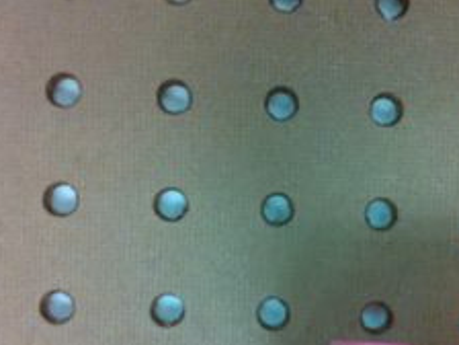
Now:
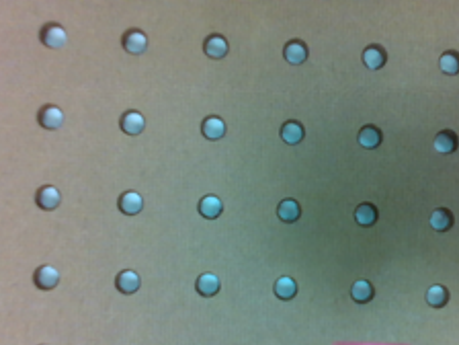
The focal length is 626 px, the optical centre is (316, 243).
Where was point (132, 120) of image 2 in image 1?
[63, 87]
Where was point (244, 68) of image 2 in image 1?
[216, 17]
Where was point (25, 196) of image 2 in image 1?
out of view
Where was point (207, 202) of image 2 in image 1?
[167, 198]
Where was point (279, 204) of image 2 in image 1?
[264, 201]
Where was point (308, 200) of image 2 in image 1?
[303, 195]
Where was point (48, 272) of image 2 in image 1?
out of view
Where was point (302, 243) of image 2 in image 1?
[295, 253]
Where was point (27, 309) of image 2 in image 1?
out of view
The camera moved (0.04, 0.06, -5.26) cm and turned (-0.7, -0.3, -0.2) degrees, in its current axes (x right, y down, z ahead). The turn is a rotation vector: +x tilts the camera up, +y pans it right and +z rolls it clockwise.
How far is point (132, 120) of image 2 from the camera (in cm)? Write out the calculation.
Same point in image 1: (63, 87)
Lens distortion: small
Without the rotation = (63, 87) rotated by (0.7, 0.3, 0.2) degrees = (67, 78)
Shift in x = 67 - 132 = -65 px
Pixels from centre = 67 - 316 = -249 px
Depth = (focal length * move right - pixels from centre * move ahead) / shift = (626 * 0.04 - (-249) * (-5.26)) / (-65) = (25.04 - 1309.74) / (-65) = -1284.7 / (-65) = 19.8 cm
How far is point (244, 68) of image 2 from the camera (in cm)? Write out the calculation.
Same point in image 1: (216, 17)
Lens distortion: small
Without the rotation = (216, 17) rotated by (0.7, 0.3, 0.2) degrees = (220, 8)
Shift in y = 8 - 68 = -60 px
Pixels from centre = 8 - 243 = -235 px
Depth = (focal length * move down - pixels from centre * move ahead) / shift = (626 * 0.06 - (-235) * (-5.26)) / (-60) = (37.56 - 1236.1) / (-60) = -1198.54 / (-60) = 20.0 cm
